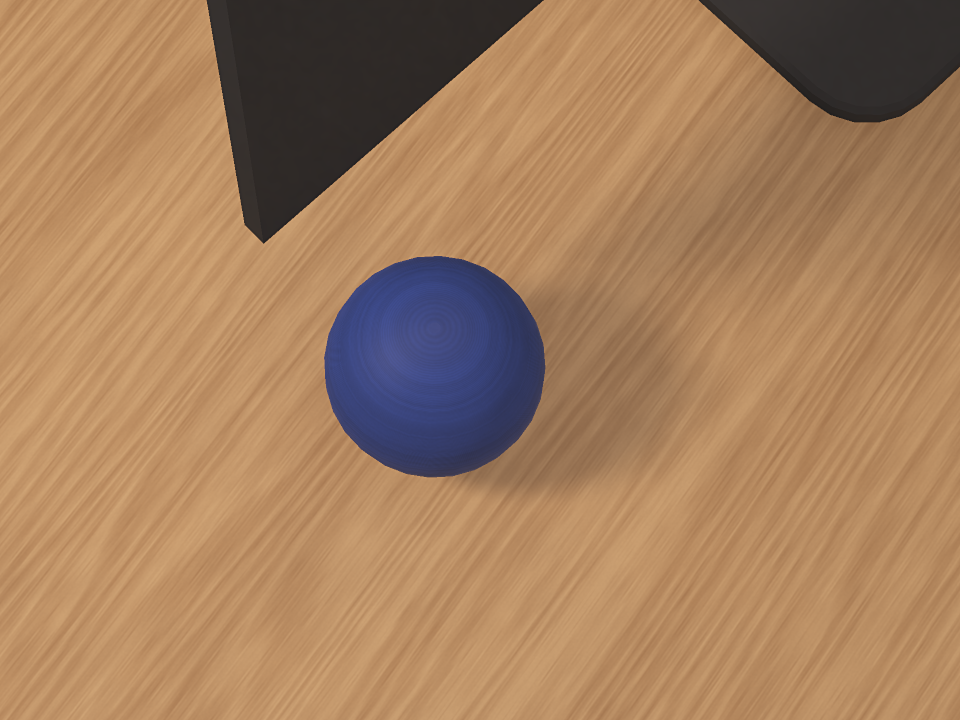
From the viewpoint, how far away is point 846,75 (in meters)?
0.895

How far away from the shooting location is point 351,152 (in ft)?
2.571

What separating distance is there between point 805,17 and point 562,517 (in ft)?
0.610

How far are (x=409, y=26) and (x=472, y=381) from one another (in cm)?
11.3

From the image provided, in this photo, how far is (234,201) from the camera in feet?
2.913

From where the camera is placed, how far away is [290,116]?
2.389 ft

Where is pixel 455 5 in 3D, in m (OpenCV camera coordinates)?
(-0.007, -0.097, 0.760)

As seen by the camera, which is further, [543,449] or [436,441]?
[543,449]

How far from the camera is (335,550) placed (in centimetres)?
84.9

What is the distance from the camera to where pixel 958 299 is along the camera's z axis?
88.0 centimetres

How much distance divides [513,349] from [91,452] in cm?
14.2

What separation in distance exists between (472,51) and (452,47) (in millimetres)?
16

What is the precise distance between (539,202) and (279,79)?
0.199 metres

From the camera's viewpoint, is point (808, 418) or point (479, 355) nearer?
point (479, 355)

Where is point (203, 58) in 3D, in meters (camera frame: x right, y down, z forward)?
(-0.090, -0.099, 0.905)

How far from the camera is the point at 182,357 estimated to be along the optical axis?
869 millimetres

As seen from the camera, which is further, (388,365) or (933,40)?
(933,40)

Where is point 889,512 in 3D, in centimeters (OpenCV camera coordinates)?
(12.7, 4.7, 85.6)

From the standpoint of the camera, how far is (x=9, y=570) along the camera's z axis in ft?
2.773

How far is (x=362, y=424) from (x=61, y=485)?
0.344 feet

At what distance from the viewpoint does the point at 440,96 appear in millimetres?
901
